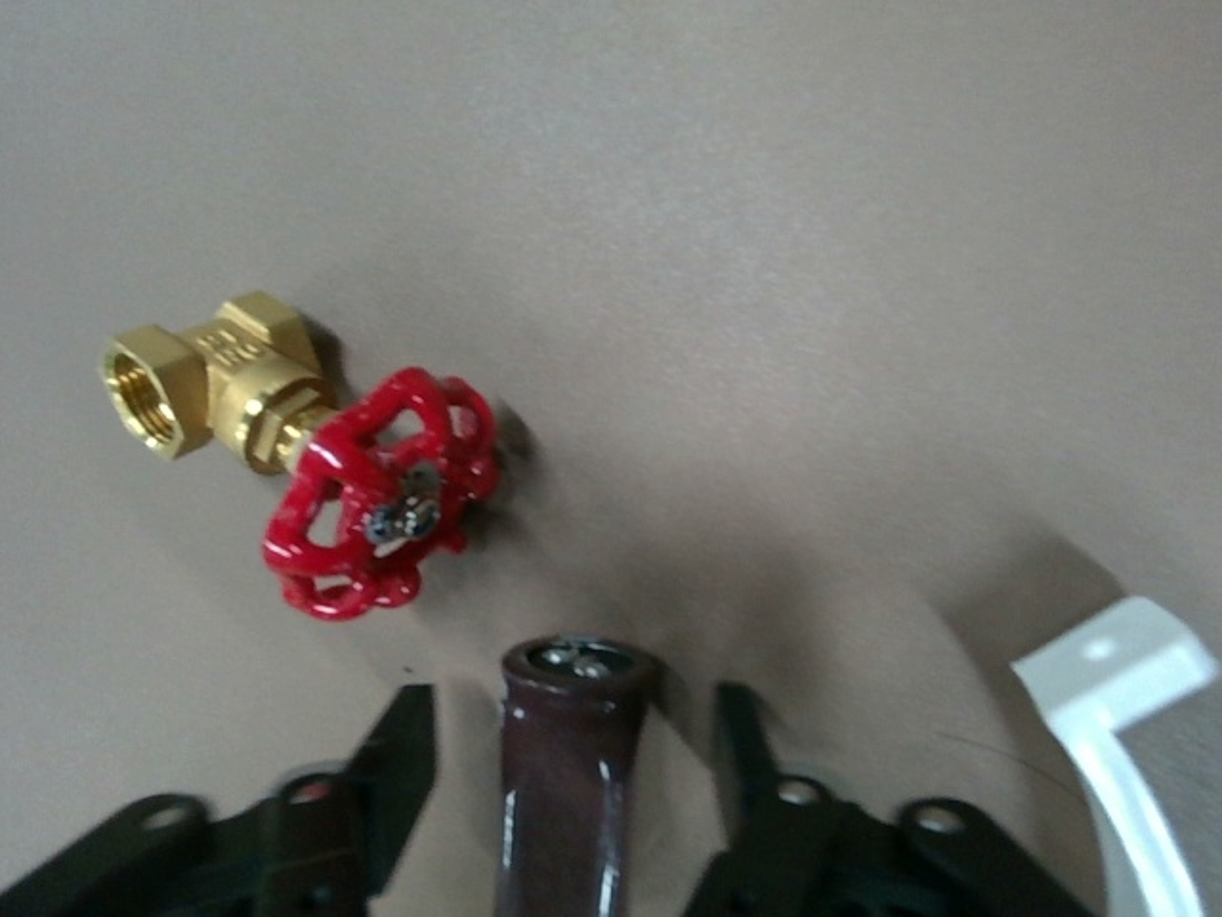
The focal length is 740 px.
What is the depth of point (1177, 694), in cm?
11.3
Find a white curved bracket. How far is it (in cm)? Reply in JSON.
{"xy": [1127, 663], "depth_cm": 11.7}
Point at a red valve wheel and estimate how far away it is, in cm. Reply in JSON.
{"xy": [405, 491], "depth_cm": 12.9}
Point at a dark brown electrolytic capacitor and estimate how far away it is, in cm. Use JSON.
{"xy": [575, 688], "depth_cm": 13.4}
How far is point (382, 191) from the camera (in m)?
0.165
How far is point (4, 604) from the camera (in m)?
0.199
